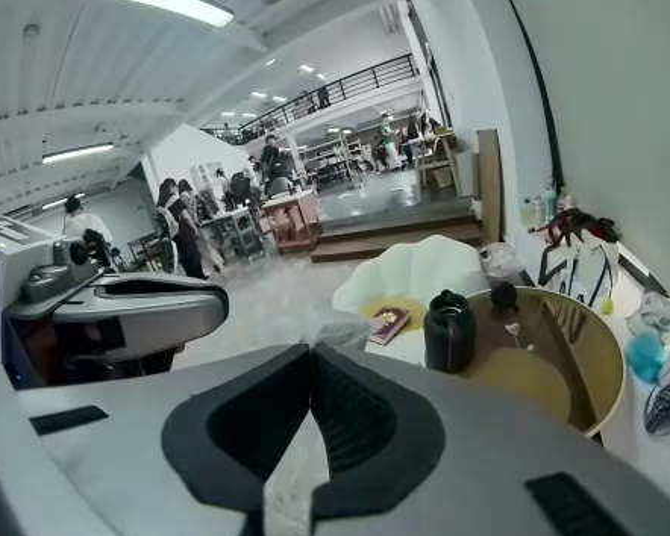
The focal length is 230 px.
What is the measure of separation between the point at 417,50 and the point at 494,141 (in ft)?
17.891

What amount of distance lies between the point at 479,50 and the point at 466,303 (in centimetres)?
165.7

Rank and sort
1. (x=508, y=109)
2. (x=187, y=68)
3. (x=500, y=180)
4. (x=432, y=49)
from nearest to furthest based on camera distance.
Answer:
(x=508, y=109) < (x=500, y=180) < (x=187, y=68) < (x=432, y=49)

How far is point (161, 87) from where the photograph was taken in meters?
2.025

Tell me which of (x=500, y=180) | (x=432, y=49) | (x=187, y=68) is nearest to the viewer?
(x=500, y=180)

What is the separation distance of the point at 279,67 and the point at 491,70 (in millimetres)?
5437

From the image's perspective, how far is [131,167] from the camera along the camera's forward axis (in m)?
3.603

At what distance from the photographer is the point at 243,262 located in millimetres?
3376

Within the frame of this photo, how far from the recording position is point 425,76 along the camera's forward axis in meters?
4.532

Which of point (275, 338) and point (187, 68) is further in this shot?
point (187, 68)

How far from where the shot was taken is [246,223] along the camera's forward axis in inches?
141.58

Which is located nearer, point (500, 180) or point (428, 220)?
point (500, 180)

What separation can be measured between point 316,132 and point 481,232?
4.727 m

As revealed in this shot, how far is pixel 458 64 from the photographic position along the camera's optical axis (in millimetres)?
1558

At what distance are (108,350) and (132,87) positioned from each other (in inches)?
143.45

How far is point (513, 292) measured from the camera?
2.264ft

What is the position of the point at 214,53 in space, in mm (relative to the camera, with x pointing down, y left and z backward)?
(-2594, 1441, -1858)

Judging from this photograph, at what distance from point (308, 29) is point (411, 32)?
15.092 ft

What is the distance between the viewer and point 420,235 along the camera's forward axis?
2.297 metres

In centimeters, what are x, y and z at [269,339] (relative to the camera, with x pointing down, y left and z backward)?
(54.2, 47.8, -165.4)

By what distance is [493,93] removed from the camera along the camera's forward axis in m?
1.096

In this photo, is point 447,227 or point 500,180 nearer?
point 500,180

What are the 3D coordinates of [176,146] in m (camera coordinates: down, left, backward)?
(-2.615, 3.474, -3.923)
